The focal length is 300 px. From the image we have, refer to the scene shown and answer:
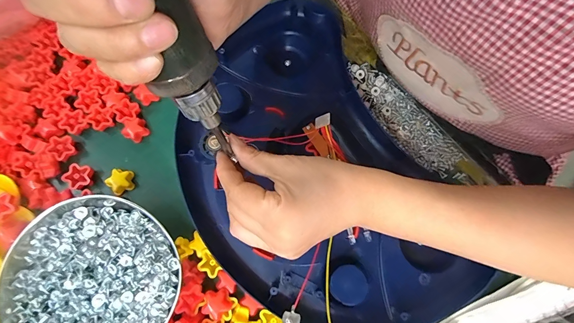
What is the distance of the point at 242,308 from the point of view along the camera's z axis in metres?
0.274

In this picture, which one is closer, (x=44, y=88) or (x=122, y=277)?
(x=122, y=277)

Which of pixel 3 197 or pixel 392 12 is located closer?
pixel 392 12

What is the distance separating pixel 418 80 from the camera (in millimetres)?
284

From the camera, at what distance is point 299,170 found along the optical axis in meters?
0.208

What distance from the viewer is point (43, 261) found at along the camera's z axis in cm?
24.9

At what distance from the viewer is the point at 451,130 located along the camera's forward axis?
339 millimetres

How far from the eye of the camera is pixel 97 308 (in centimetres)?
24.1

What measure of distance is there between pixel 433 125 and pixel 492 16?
0.182 metres

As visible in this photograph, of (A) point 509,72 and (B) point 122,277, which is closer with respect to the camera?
(A) point 509,72

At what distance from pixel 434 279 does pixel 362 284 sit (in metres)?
0.072

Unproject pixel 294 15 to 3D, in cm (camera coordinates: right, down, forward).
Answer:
(0.8, -16.3, 33.5)

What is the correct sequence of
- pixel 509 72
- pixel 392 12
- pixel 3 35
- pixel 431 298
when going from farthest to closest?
pixel 3 35
pixel 431 298
pixel 392 12
pixel 509 72

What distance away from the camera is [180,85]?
15.4 centimetres

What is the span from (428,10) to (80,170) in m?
0.336

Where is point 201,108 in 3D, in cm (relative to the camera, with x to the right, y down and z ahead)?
(-5.0, -3.1, 17.6)

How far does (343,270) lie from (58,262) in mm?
239

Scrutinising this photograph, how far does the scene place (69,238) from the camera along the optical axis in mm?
252

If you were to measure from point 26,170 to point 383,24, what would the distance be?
14.54 inches

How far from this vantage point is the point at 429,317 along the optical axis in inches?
10.02

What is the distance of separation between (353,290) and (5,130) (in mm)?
363

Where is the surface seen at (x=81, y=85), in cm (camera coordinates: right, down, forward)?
(-22.1, -8.1, 32.3)

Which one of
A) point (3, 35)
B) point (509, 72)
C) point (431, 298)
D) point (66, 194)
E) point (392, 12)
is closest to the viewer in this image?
point (509, 72)
